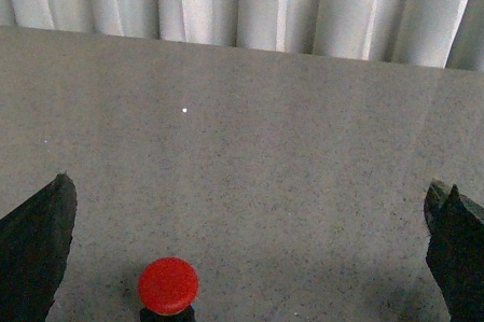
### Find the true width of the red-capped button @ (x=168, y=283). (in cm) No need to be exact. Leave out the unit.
4

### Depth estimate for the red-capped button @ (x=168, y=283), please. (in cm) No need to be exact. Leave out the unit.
27

